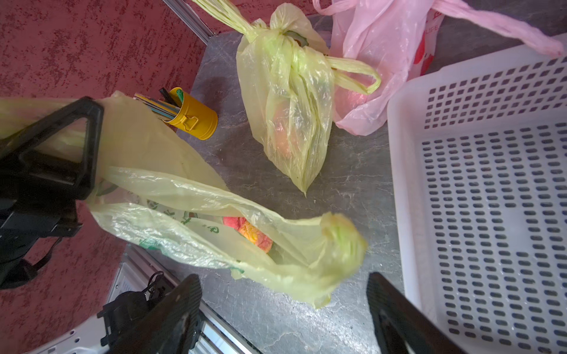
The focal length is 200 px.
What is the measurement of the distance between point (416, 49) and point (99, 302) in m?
0.992

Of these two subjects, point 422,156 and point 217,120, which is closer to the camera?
point 422,156

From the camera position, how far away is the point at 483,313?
25.3 cm

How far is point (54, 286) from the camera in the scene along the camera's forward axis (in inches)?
21.23

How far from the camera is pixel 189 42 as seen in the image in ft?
2.307

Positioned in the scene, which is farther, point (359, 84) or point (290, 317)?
point (290, 317)

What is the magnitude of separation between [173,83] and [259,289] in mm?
668

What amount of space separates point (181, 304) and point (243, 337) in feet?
1.381

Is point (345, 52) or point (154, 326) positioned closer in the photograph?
point (154, 326)

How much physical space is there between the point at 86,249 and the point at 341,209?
0.725m

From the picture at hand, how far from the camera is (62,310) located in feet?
1.849

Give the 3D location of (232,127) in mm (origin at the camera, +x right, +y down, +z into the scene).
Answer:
(-132, -118, 554)

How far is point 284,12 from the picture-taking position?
26.1 cm

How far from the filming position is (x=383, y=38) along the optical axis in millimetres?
258

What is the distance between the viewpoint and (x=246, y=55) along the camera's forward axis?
0.276 m

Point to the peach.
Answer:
(249, 232)

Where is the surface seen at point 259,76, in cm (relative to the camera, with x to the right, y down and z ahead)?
(-3.1, -13.4, 29.5)

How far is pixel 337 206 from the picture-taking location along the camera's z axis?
1.216 ft
